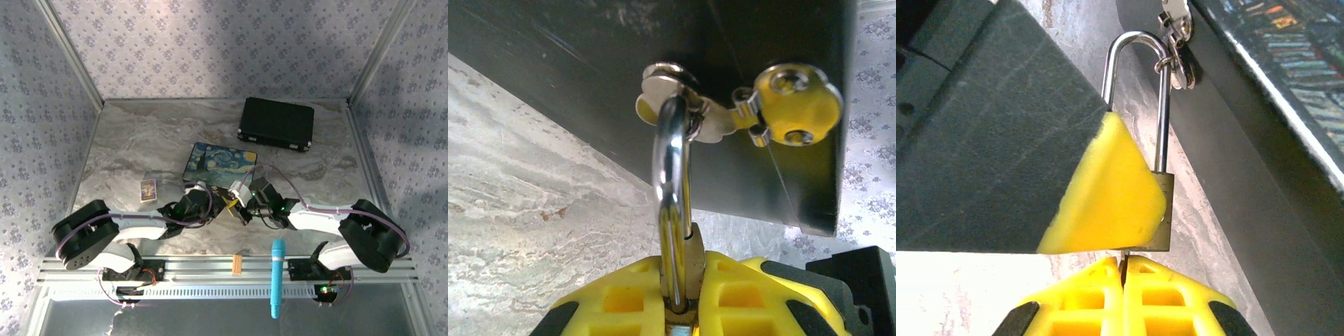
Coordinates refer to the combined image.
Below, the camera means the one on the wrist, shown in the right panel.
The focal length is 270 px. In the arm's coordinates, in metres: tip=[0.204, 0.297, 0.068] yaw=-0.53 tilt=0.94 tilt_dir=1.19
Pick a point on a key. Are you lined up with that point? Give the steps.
Key: pixel (1124, 261)
Spot straight below the gripper: (1124, 271)
Offset right in the image ≈ 0.002 m
Offset up in the image ≈ 0.002 m
Image right, in the arm's axes = (cos(yaw), sin(yaw)) = (cos(-0.53), sin(-0.53)) = (0.863, -0.506)
Image up, in the arm's axes = (-sin(yaw), cos(yaw)) = (0.506, 0.863)
Move = offset right · image right + offset up · image up = 0.002 · (0.863, -0.506) + 0.002 · (0.506, 0.863) = (0.003, 0.001) m
Goal = tip + move = (0.204, 0.297) + (0.003, 0.001) = (0.207, 0.298) m
Distance to move = √(0.003² + 0.001²) = 0.003 m
Lined up (within 0.02 m)? 0.003 < 0.02, so yes
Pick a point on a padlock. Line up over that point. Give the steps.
Padlock: pixel (1167, 227)
Spot straight below the gripper: (1124, 271)
Offset right in the image ≈ 0.016 m
Offset up in the image ≈ 0.012 m
Image right, in the arm's axes = (cos(yaw), sin(yaw)) = (cos(-0.53), sin(-0.53)) = (0.863, -0.506)
Image up, in the arm's axes = (-sin(yaw), cos(yaw)) = (0.506, 0.863)
Move = offset right · image right + offset up · image up = 0.016 · (0.863, -0.506) + 0.012 · (0.506, 0.863) = (0.020, 0.002) m
Goal = tip + move = (0.204, 0.297) + (0.020, 0.002) = (0.224, 0.299) m
Distance to move = √(0.020² + 0.002²) = 0.02010 m
Lined up to begin with (within 0.02 m)? 0.02010 ≥ 0.02, so no
